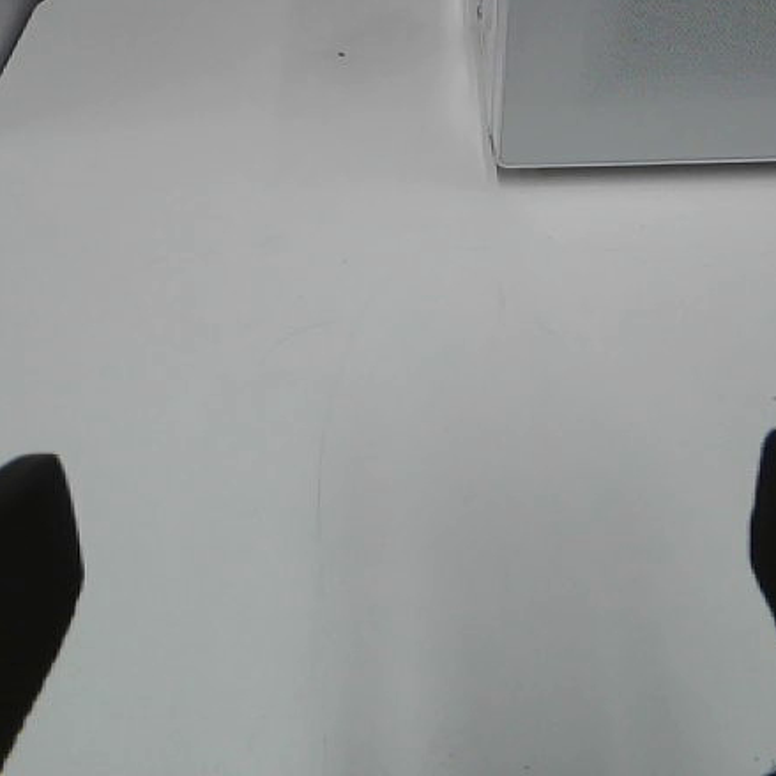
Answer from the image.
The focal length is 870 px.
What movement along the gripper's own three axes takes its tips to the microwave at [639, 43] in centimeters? right: 12.2 cm, up: 4.2 cm, forward: 37.7 cm
